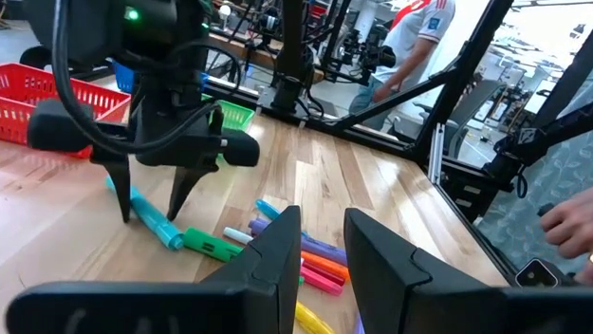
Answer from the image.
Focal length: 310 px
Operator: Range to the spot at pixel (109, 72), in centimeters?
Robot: 63 cm.
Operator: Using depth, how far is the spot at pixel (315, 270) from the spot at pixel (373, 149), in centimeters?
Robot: 52 cm.
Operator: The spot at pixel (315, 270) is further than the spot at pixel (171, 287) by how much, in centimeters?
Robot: 29 cm.
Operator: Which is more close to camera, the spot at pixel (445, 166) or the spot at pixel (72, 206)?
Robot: The spot at pixel (72, 206).
